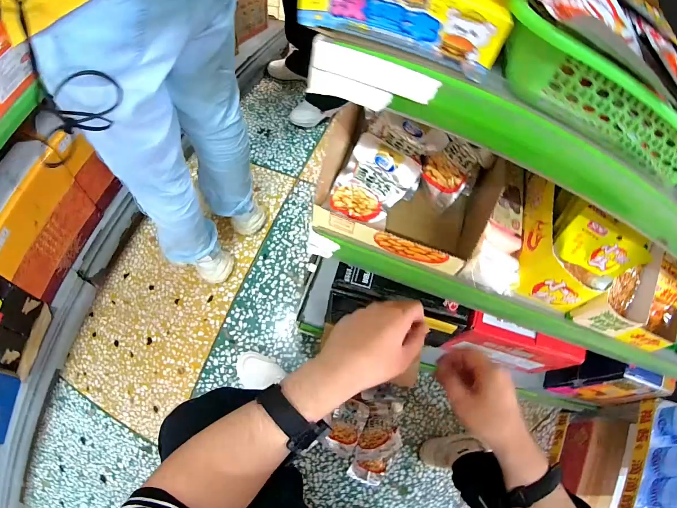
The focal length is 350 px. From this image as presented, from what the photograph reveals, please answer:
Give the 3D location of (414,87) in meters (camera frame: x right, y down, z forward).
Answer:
(0.047, -0.104, 0.196)

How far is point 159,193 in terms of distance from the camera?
538 millimetres

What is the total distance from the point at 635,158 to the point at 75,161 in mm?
888

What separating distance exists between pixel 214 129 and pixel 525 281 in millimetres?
560

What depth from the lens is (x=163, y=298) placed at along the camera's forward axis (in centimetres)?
82.8

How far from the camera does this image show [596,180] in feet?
0.657

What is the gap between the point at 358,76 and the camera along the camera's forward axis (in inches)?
7.83

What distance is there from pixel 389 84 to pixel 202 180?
2.077ft

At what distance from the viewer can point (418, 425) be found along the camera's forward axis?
76.8 centimetres

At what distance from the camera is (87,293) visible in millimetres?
751

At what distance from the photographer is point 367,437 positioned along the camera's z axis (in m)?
0.686

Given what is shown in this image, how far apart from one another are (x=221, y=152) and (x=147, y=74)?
30.1cm

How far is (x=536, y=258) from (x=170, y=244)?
666 mm

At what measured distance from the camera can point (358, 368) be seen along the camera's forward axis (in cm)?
30.8

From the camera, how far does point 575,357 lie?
1.691 ft

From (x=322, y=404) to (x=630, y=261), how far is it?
0.362 meters

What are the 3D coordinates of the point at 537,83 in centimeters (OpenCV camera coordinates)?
(11.9, -10.3, 16.5)

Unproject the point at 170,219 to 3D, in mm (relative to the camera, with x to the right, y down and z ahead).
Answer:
(-319, -64, 600)
